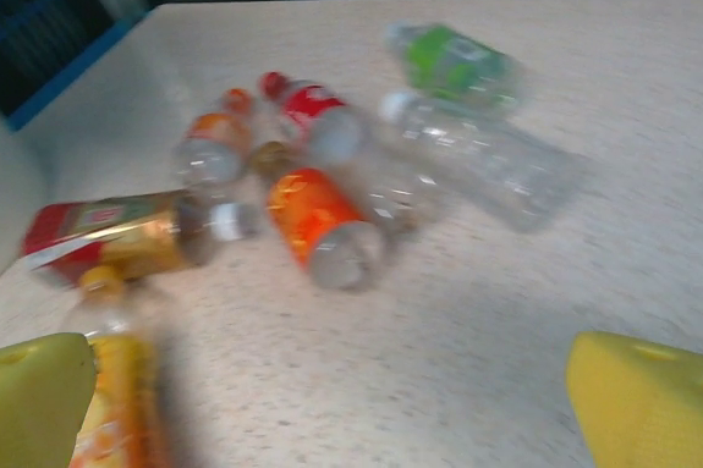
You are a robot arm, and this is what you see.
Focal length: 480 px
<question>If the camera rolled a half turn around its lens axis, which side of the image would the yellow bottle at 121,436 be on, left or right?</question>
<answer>Right</answer>
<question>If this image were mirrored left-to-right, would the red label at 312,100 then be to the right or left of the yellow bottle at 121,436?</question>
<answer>Left</answer>
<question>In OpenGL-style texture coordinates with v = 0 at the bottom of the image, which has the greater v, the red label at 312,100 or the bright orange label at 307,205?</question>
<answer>The red label</answer>
